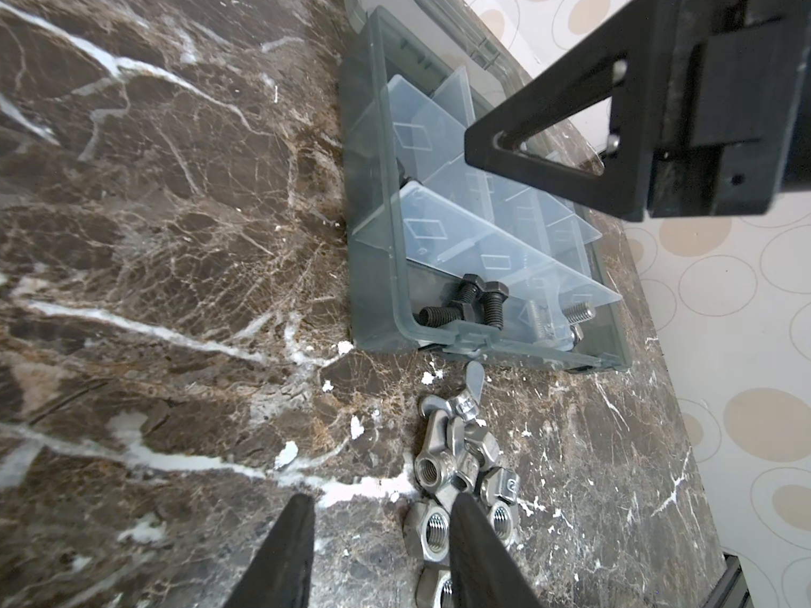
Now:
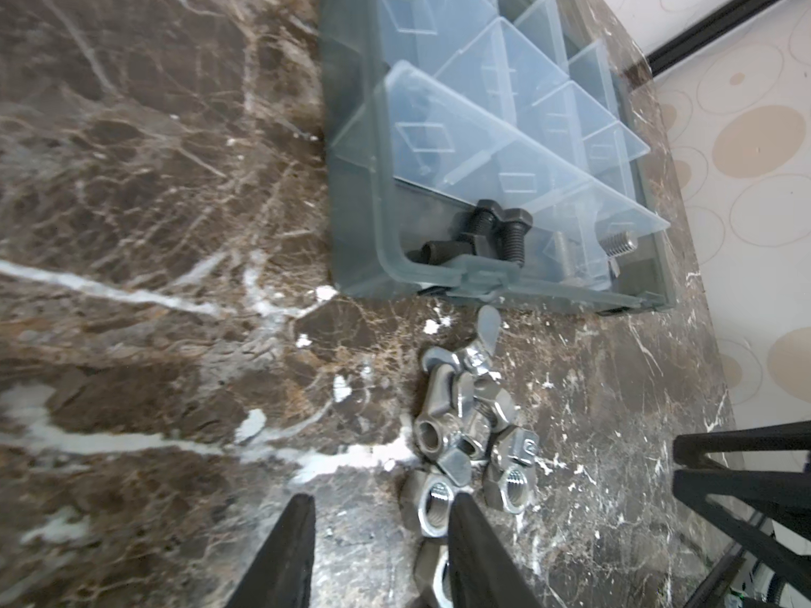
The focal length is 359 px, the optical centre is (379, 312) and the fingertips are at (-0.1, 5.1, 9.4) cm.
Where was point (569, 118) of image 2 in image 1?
[534, 211]
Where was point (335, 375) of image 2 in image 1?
[352, 416]
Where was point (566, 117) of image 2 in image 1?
[532, 210]
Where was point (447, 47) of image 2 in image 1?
[439, 159]
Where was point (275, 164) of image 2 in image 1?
[309, 244]
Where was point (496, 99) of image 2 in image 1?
[477, 195]
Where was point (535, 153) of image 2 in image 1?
[509, 242]
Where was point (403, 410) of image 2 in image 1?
[405, 449]
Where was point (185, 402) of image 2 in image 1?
[238, 432]
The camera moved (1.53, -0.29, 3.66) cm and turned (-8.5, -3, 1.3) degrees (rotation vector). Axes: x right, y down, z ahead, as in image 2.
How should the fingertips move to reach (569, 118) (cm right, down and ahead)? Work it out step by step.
Match in image 1: (534, 211)
Lens distortion: small, but non-square pixels can throw off triangulation
Depth by eye ≈ 21.8 cm
Right of the camera ≈ 11.6 cm
Down from the camera ≈ -11.0 cm
From the fingertips = (right, down, depth) - fingertips = (11.6, -11.0, 21.8) - (-0.1, 5.1, 9.4) = (11.7, -16.1, 12.4) cm
Would closing now pinch that exact spot? no
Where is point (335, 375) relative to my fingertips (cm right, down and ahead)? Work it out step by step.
Match in image 1: (352, 416)
Lens distortion: small
Corrected for the turn = (352, 416) rotated by (8.5, 3, -1.3) degrees = (373, 360)
Parallax in x = 373 - 335 = 38 px
Pixels from centre = 373 - 379 = -6 px
Depth = (focal length · move right - pixels from centre · move ahead) / parallax = (359 · 1.53 - (-6) · 3.66) / 38 = (549.27 - (-21.96)) / 38 = 571.23 / 38 = 15.0 cm
Right of the camera = (x - centre x) · depth / focal length = (335 - 379) · 15.0 / 359 = -1.8 cm
Down from the camera = (y - centre y) · depth / focal length = (375 - 312) · 15.0 / 359 = 2.6 cm
From the fingertips = (right, down, depth) - fingertips = (-1.8, 2.6, 15.0) - (-0.1, 5.1, 9.4) = (-1.7, -2.5, 5.6) cm
Would closing now pinch that exact spot? no
